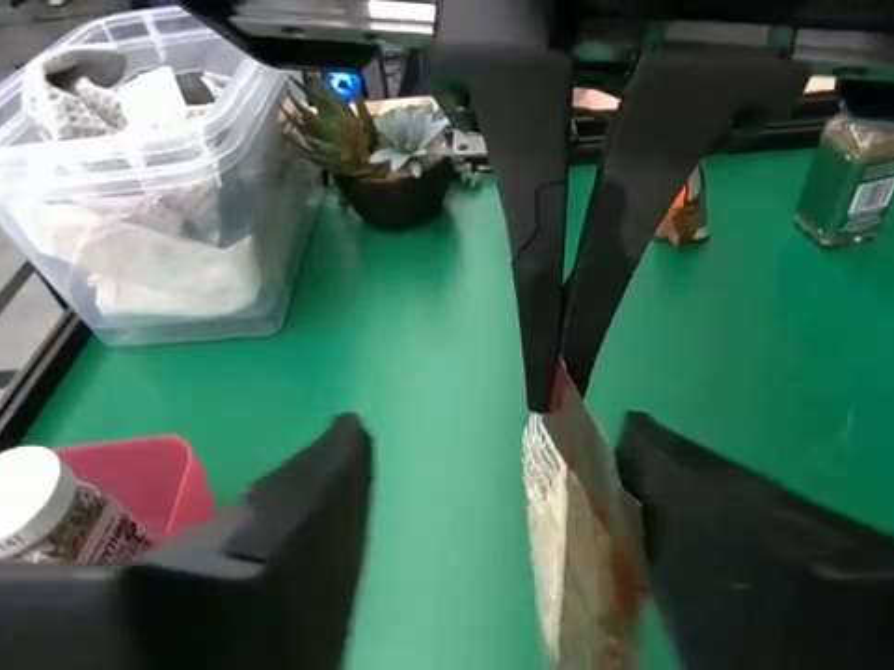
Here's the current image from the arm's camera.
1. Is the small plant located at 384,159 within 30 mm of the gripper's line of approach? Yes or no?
No.
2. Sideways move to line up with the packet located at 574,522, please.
1.5 cm right.
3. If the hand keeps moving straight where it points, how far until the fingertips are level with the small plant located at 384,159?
41.8 cm.
